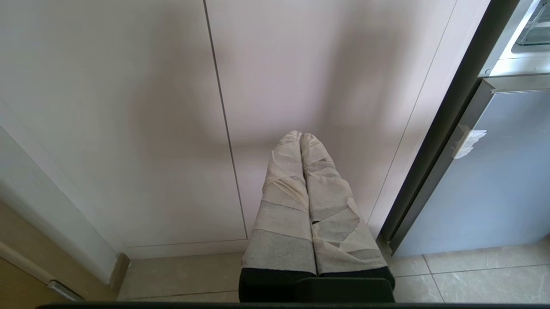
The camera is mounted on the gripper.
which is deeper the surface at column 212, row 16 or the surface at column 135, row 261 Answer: surface at column 135, row 261
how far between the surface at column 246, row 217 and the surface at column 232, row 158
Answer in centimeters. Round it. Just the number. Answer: 29
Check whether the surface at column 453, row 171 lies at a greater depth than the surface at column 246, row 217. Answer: no
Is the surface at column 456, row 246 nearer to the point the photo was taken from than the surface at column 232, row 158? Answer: no
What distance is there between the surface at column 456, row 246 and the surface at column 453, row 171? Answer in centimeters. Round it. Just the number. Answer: 51
